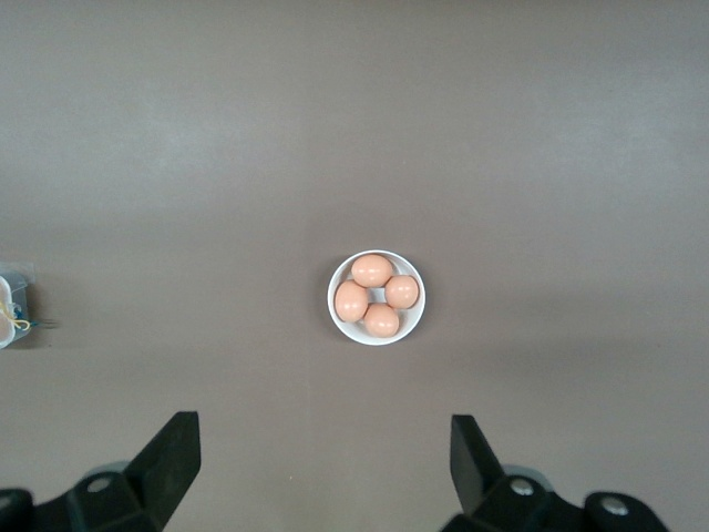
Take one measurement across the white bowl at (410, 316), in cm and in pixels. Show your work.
Real size ≈ 12.0 cm
Opposite edges: (328, 297), (424, 297)
Size in pixels = 424 - 328 = 96 px
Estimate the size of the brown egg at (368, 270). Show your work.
Real size ≈ 4.9 cm
Opposite edges: (351, 270), (391, 270)
Size in pixels = 391 - 351 = 40 px
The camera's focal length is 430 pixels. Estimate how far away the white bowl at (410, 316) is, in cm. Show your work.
Depth = focal length * real size / size in pixels = 430 * 12.0 / 96 = 53.8 cm
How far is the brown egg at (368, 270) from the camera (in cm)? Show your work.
Depth = focal length * real size / size in pixels = 430 * 4.9 / 40 = 52.7 cm
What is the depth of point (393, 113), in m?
0.532
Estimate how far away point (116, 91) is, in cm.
53.6
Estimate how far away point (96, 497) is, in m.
0.100
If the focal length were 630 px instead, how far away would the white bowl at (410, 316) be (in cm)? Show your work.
Depth = focal length * real size / size in pixels = 630 * 12.0 / 96 = 78.8 cm
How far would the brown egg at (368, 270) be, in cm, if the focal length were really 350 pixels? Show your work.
Depth = focal length * real size / size in pixels = 350 * 4.9 / 40 = 42.9 cm
